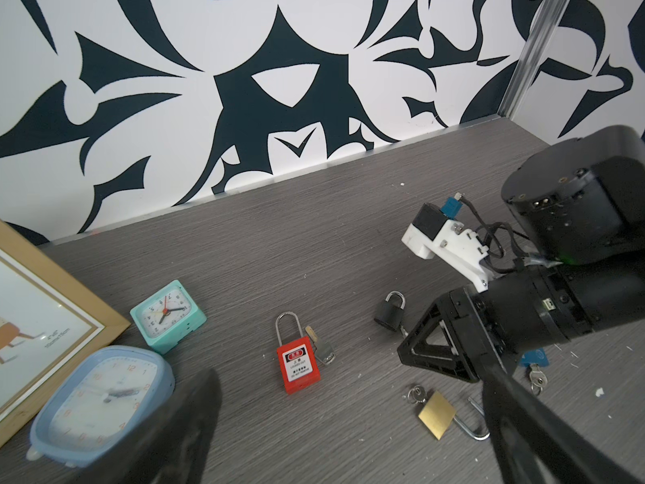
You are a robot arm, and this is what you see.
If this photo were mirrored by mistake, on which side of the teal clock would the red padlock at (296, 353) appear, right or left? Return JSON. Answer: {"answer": "left"}
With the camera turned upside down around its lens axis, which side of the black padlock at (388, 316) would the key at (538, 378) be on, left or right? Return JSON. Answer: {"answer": "left"}
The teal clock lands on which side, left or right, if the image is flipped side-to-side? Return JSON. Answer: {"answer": "right"}
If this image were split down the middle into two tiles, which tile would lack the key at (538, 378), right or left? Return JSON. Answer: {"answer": "left"}
